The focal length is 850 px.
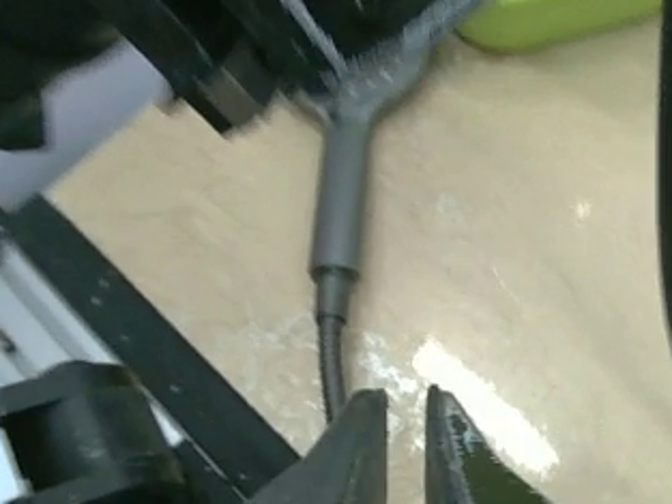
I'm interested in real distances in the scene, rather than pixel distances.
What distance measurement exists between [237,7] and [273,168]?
0.469 meters

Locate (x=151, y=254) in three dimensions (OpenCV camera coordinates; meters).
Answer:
(-0.123, 0.002, 0.583)

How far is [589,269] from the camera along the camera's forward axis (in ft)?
1.654

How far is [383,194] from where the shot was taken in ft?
1.851

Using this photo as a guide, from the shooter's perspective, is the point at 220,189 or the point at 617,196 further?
the point at 220,189

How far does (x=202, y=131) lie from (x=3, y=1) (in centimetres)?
47.5

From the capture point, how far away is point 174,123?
0.635 meters

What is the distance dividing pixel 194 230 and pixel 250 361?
0.357 feet

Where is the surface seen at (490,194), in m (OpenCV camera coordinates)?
(0.101, -0.037, 0.546)

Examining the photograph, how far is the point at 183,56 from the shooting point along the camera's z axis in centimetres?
13.2

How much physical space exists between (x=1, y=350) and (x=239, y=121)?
0.486 m

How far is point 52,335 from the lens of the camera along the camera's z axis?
0.566 meters

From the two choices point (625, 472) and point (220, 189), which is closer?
point (625, 472)

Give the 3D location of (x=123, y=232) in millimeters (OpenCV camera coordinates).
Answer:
(-145, -12, 597)

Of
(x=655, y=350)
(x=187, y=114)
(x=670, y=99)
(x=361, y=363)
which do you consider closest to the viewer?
(x=670, y=99)

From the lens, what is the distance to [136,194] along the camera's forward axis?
2.004 ft

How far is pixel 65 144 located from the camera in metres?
0.654

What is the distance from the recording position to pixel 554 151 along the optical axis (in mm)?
551

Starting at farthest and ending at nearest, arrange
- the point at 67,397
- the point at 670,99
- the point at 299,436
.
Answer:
the point at 67,397
the point at 670,99
the point at 299,436

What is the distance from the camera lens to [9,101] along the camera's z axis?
181 mm

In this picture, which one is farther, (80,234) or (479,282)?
(80,234)

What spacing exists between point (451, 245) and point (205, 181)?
0.601 ft

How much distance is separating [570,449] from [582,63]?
273 millimetres
